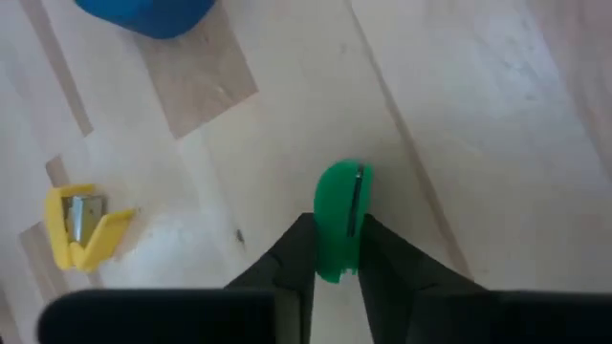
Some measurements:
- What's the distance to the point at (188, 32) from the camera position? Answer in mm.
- Its depth is about 124 millimetres.
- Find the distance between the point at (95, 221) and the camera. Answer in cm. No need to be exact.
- It's roughly 15 centimetres from the lens.
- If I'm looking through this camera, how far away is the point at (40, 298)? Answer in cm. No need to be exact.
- Approximately 18 centimetres.
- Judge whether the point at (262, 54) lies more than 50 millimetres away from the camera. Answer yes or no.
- yes
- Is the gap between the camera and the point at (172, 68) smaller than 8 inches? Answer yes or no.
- yes
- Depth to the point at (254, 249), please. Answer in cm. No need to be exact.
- Looks like 12 centimetres.
